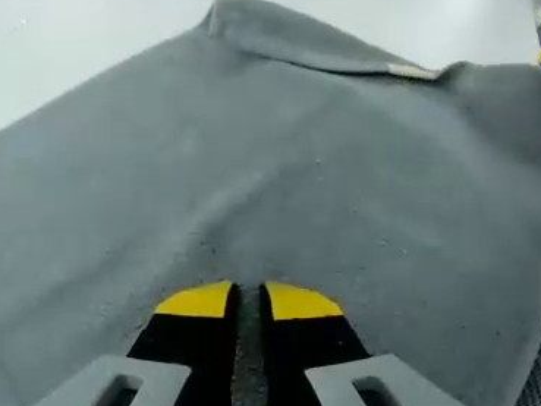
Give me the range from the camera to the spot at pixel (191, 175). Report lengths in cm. 15.6 centimeters
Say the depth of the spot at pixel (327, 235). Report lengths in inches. 5.6 inches
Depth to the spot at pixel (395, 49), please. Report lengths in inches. 9.7 inches
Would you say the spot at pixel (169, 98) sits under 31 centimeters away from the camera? yep
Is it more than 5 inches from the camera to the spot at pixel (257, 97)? yep
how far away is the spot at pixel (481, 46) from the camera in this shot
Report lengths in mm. 286 millimeters
